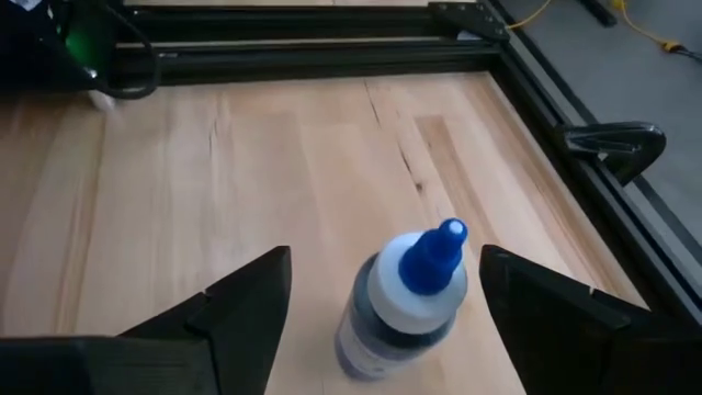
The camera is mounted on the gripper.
Is the blue cap seen at column 431, row 262 inside 0.89 centimeters of the manipulator's finger tips? Yes or no?
no

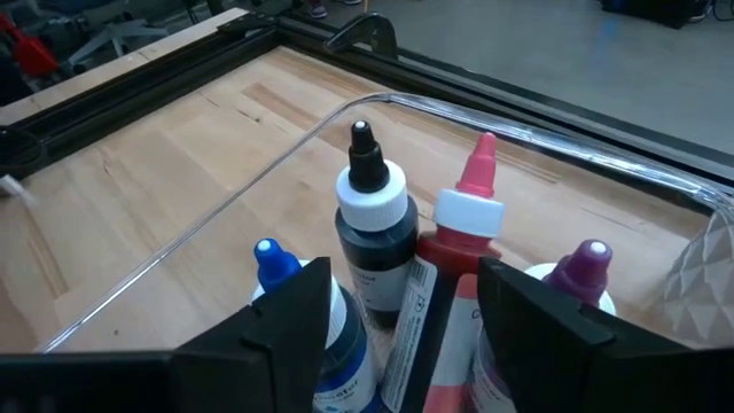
Is the food coloring bottles inside 2 centimeters of the manipulator's finger tips? Yes or no?
no

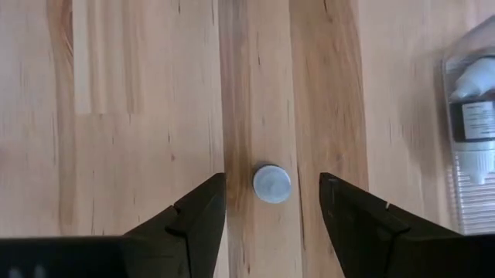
Is the upright food coloring bottle inside 2 centimeters of the manipulator's finger tips? Yes or no?
no

